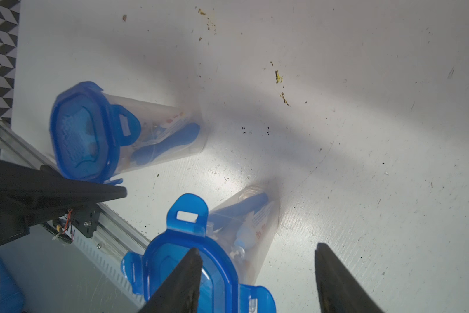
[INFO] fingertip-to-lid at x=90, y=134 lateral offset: 135 millimeters left
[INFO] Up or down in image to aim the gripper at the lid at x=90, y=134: Up
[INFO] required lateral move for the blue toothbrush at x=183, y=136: Left
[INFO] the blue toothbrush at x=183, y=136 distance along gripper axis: 163 millimeters
